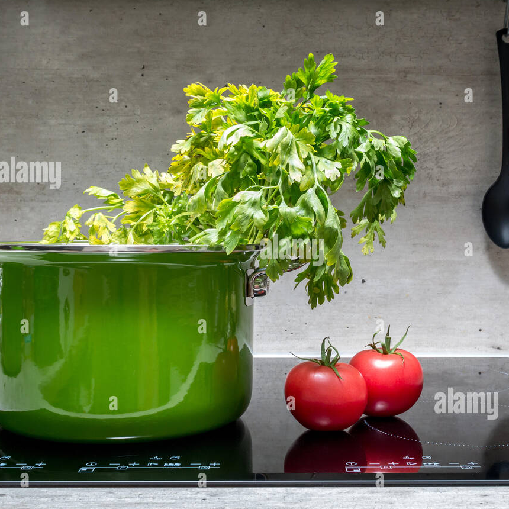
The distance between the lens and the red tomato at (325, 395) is 793 millimetres.
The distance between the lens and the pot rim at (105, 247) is 715 millimetres.
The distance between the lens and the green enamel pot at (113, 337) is 744 millimetres.
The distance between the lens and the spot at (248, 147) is 763 millimetres.
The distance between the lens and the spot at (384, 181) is 824 millimetres.
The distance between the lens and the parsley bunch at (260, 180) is 806 millimetres.
